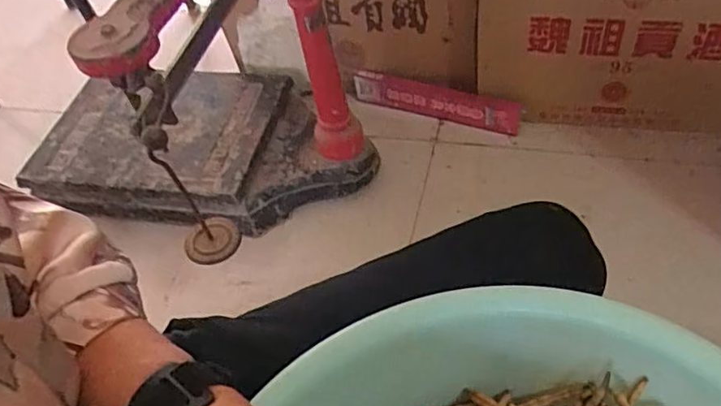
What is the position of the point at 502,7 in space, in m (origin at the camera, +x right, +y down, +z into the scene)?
(0.223, -0.299, 0.901)

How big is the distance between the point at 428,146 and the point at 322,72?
0.26m

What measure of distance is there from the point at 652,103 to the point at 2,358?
3.198ft

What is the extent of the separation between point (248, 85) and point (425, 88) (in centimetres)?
31.7

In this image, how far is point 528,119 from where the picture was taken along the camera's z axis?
1045mm

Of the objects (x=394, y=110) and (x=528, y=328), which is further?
(x=394, y=110)

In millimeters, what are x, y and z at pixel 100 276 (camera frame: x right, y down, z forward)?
(-154, 46, 361)

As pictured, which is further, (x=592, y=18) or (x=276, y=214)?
(x=276, y=214)

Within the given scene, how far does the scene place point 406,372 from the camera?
358 mm

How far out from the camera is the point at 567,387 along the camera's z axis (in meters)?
0.34

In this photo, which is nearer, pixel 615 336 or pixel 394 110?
pixel 615 336

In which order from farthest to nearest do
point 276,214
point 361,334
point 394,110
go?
1. point 394,110
2. point 276,214
3. point 361,334

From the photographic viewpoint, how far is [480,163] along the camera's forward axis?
3.322 feet

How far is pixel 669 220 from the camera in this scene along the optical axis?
0.86 m

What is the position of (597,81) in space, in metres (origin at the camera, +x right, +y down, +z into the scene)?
(0.398, -0.201, 0.942)

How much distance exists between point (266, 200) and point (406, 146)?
0.27 m

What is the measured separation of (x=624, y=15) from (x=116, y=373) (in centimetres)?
83.6

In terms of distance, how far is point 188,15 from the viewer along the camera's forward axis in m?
1.45

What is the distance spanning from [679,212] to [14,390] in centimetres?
89.8

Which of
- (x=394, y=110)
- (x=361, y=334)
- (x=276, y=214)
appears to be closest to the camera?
(x=361, y=334)

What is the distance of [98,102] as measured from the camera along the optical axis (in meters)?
1.11

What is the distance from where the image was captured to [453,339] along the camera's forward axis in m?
0.35

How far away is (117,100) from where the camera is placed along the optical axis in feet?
3.63
